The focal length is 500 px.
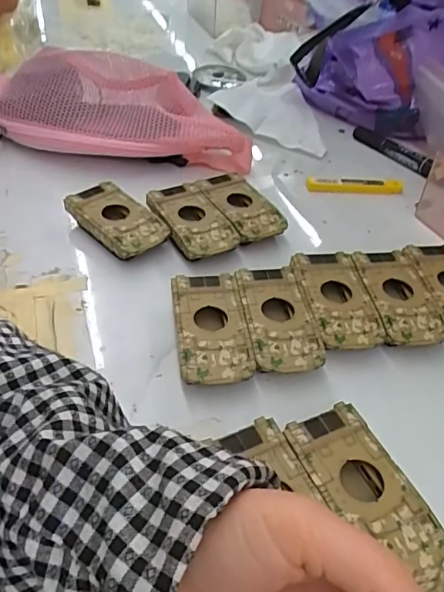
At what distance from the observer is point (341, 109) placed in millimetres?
650

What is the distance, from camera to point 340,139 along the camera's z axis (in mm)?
630

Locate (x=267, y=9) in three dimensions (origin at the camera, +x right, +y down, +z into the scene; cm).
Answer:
(8.0, -49.8, 87.2)

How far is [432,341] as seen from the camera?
36.6 centimetres

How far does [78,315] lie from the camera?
383 millimetres

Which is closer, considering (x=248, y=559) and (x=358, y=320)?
(x=248, y=559)

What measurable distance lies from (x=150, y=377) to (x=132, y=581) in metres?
0.20

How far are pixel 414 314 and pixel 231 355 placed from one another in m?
0.15

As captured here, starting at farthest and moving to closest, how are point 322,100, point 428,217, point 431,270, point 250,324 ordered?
point 322,100 > point 428,217 > point 431,270 > point 250,324

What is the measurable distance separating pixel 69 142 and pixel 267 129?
0.23 meters

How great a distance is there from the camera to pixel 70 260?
1.401ft

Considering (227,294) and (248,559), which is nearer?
(248,559)

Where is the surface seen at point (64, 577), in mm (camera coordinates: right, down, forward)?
(-53, 95, 169)

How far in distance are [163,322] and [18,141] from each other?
0.30 metres

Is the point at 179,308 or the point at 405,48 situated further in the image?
the point at 405,48

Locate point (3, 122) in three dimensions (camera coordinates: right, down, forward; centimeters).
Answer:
(-23.3, -18.5, 53.4)

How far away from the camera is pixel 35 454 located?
0.19 meters

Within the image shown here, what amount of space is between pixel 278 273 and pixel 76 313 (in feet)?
0.53

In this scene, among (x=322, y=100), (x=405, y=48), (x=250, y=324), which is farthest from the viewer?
(x=322, y=100)

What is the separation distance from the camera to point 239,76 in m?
0.74

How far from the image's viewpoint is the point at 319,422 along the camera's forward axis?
300 mm

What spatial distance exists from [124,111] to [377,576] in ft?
1.65

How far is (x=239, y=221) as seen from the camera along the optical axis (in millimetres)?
447
